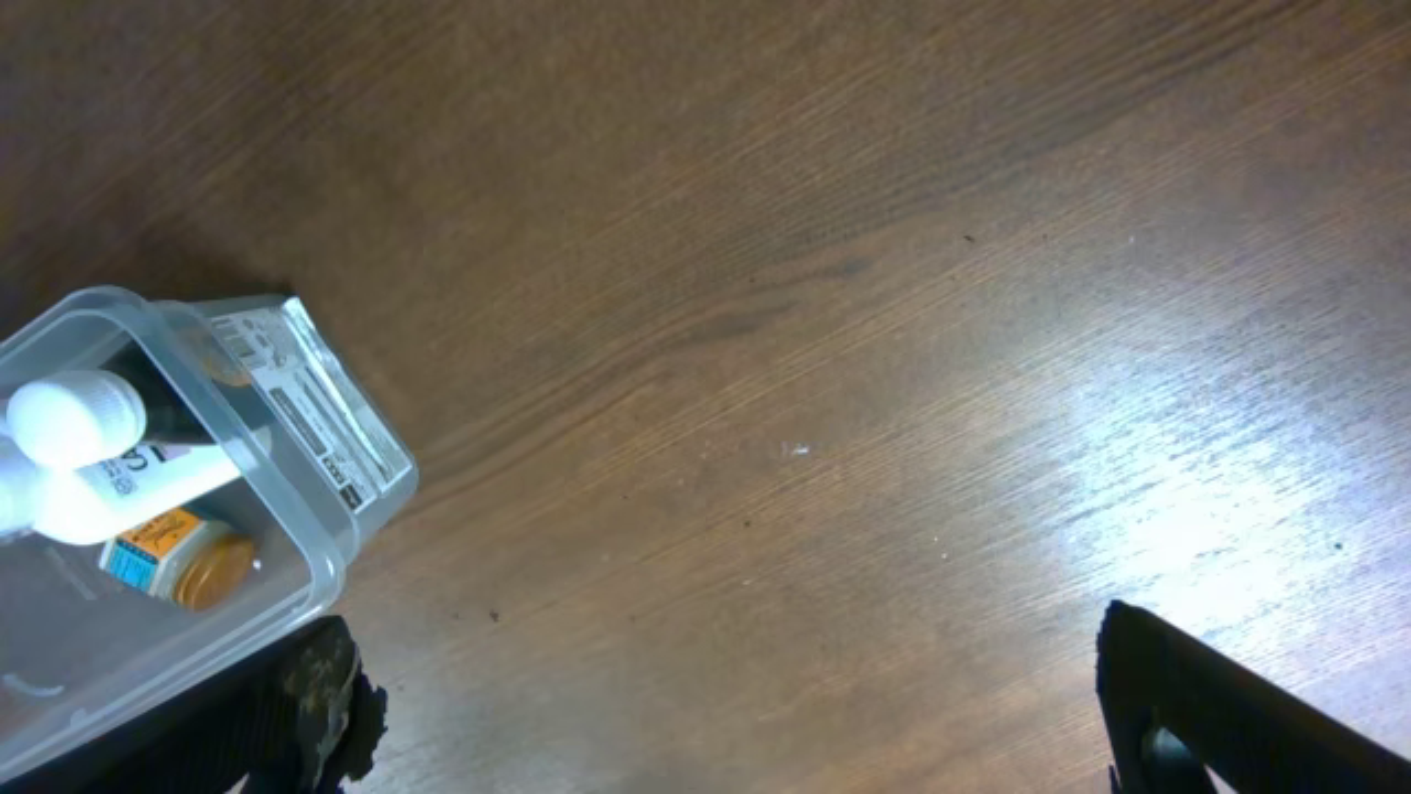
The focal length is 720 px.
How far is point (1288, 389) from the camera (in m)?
0.306
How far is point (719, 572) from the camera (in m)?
0.350
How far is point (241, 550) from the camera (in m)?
0.349
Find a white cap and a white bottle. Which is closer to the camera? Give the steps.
White cap: at (76, 415), depth ~ 22.3 cm
White bottle: at (80, 506), depth ~ 24.9 cm
Compare the depths: 22.3 < 24.9
Closer: white cap
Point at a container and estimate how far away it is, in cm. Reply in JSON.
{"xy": [104, 649], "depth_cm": 38.9}
